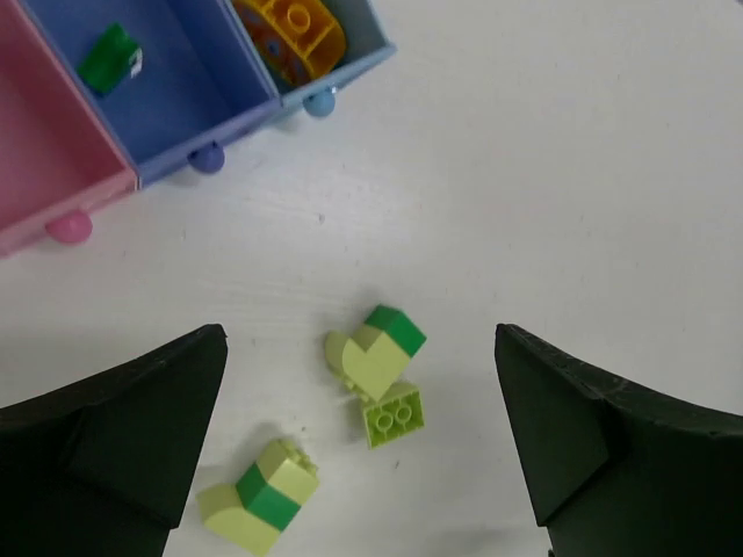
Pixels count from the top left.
Robot, how far forward along the gripper's pointing direction is the lime brick at x=394, y=413 from your fingertips in metres? Round it. Just the number. -> 0.05
The pink bin at x=47, y=152: still ahead of the fingertips after they advance 0.24 m in the direction they face? -> No
Figure out whether the pink bin at x=47, y=152 lies left or right of the hand. -> left
Looking at the image, does the lime brick at x=394, y=413 sit to the right of the end effector? -> Yes
